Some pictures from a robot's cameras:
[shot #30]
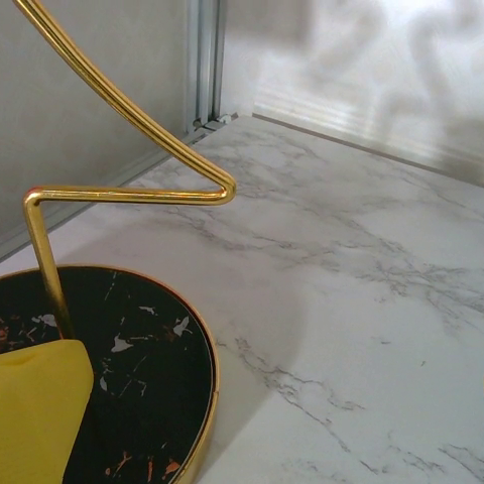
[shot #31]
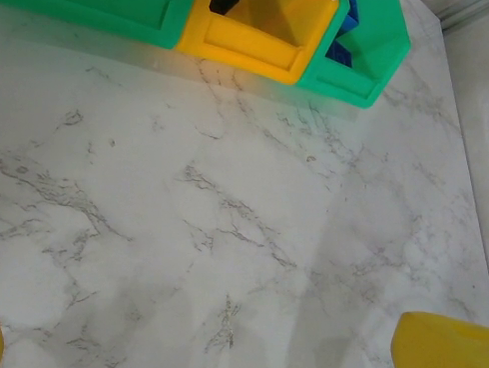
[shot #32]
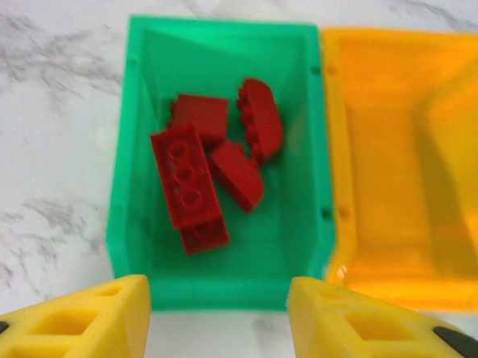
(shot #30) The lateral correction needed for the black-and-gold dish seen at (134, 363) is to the left.
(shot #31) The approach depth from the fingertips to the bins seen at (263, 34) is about 23 centimetres.
